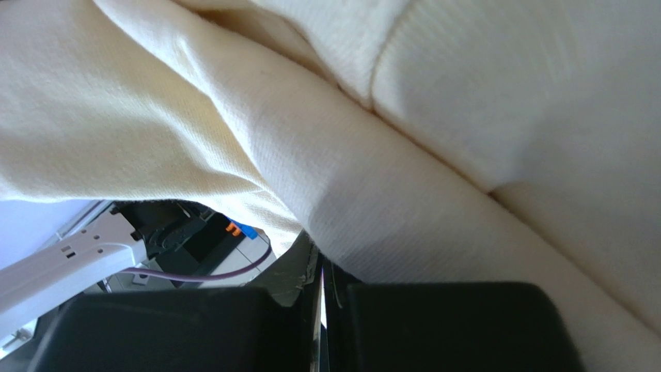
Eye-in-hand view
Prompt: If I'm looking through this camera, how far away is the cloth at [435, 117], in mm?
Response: The camera is 87mm from the cloth at [435, 117].

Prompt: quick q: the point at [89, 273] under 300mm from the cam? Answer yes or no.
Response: No

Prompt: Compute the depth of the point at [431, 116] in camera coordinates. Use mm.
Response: Roughly 88mm from the viewpoint.

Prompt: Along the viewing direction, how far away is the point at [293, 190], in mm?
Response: The camera is 92mm from the point at [293, 190].

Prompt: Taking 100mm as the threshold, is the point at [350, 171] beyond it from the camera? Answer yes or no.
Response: No

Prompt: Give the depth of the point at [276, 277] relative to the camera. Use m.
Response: About 0.082m.

